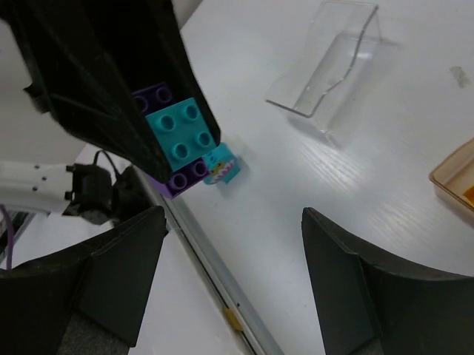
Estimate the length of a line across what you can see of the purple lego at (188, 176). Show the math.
Actual size ≈ 3.2 cm
Edges: (157, 189), (207, 169)
Apparent size = √((207 - 157)² + (189 - 169)²) = 54 px
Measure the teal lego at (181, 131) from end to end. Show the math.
Actual size ≈ 3.2 cm
Edges: (169, 106), (195, 159)
Apparent size = √((195 - 169)² + (159 - 106)²) = 59 px
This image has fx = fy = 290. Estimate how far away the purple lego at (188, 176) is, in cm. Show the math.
Depth = focal length · actual size / apparent size = 290 · 3.2 / 54 = 17.2 cm
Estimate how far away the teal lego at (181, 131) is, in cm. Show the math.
Depth = focal length · actual size / apparent size = 290 · 3.2 / 59 = 15.7 cm
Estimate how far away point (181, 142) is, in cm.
15.7
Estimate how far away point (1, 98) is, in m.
0.584
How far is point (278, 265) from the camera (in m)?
0.389
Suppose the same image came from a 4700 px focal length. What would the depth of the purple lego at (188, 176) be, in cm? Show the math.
Depth = focal length · actual size / apparent size = 4700 · 3.2 / 54 = 278.5 cm
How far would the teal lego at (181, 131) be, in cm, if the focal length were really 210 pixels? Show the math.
Depth = focal length · actual size / apparent size = 210 · 3.2 / 59 = 11.4 cm
